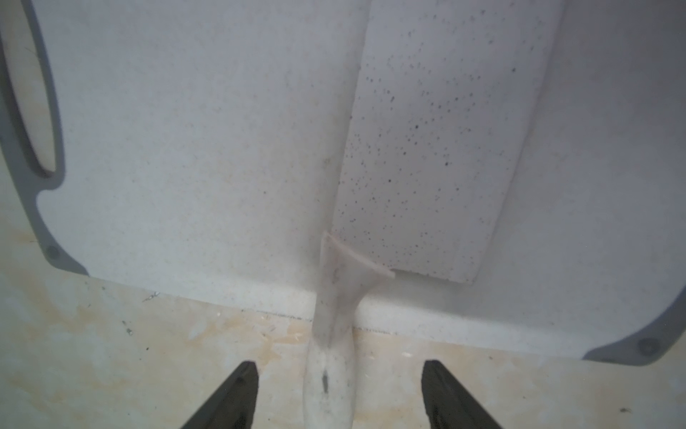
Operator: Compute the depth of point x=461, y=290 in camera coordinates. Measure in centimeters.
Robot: 11.5 centimeters
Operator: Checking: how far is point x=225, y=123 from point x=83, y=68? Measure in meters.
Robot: 0.070 meters
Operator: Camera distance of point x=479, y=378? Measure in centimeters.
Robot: 12.7 centimeters
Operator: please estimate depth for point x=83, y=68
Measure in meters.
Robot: 0.109 meters
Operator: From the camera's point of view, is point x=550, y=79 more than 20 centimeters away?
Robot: no
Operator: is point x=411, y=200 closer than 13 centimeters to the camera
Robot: yes
